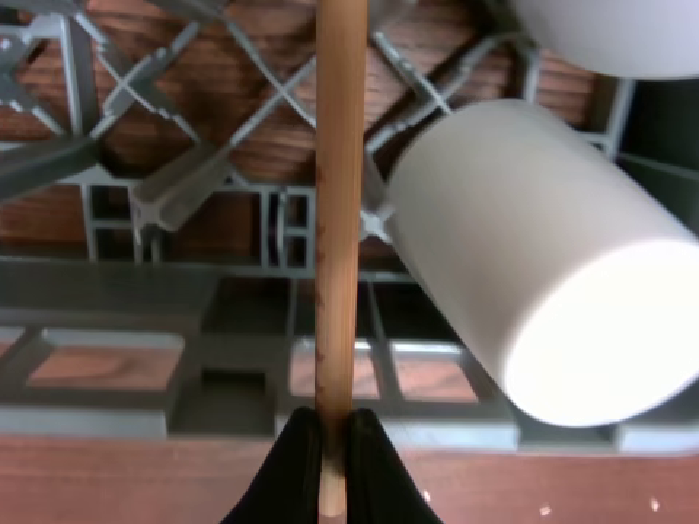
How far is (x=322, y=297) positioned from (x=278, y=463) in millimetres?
28

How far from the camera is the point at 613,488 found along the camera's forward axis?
0.284 metres

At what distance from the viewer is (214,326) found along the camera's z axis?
0.167m

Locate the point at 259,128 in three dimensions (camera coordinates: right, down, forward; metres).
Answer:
(-0.036, -0.054, 0.190)

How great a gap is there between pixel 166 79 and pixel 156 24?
0.77 inches

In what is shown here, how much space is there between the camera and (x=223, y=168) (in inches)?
6.59

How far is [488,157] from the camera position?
13.9cm

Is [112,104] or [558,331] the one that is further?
[112,104]

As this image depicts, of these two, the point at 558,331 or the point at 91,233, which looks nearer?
the point at 558,331

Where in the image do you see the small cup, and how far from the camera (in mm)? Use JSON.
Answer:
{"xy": [562, 277], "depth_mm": 106}

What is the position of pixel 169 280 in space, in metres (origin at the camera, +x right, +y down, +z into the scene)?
(-0.072, 0.007, 0.187)

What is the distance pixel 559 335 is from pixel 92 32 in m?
0.176

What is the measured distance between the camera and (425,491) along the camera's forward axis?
0.912ft

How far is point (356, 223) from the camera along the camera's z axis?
7.9cm

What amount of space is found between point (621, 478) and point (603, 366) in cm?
21.9

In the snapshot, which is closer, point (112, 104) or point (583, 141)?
point (583, 141)

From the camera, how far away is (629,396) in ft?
0.397

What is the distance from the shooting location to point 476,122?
0.499 feet
